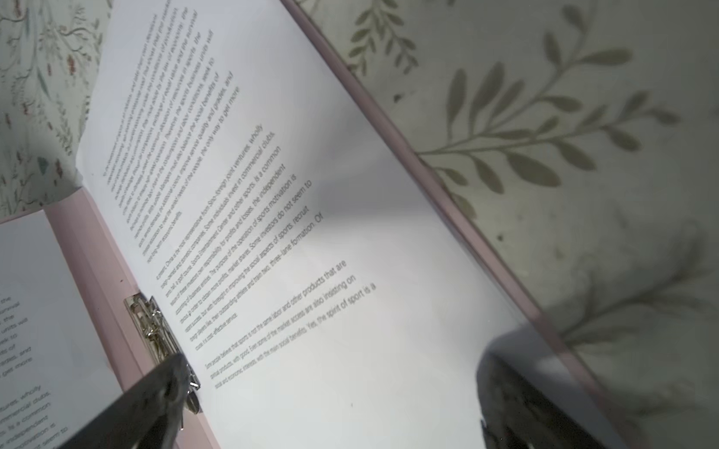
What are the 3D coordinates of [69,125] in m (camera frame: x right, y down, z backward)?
(-0.242, -0.077, -0.217)

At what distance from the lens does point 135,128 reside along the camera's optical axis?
17.1cm

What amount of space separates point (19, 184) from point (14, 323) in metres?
0.258

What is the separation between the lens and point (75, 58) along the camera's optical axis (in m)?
0.189

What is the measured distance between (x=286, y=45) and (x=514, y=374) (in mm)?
129

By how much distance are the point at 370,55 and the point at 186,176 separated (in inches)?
4.81

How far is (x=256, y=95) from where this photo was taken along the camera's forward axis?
120 mm

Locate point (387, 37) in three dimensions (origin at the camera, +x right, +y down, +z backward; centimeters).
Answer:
(0.9, -5.6, -9.0)

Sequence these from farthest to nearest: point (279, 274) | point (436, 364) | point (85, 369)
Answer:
point (85, 369)
point (279, 274)
point (436, 364)

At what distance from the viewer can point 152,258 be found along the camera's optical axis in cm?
19.7

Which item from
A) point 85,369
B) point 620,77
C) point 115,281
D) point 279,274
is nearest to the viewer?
point 620,77

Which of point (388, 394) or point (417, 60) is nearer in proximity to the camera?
point (417, 60)

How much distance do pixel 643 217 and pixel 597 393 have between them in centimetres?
4.8

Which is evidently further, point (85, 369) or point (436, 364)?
point (85, 369)

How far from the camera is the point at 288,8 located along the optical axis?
0.103 m

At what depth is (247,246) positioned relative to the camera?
145 millimetres

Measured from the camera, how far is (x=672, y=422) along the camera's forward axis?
0.083 metres

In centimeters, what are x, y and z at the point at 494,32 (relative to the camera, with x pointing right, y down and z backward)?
(3.6, -4.8, -7.8)

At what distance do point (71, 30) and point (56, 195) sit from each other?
16.5cm

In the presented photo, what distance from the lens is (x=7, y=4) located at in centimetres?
22.8

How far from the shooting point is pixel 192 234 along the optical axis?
0.544 feet

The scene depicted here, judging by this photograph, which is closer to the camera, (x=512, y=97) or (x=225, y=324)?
(x=512, y=97)

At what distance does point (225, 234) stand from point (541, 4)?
0.152 m
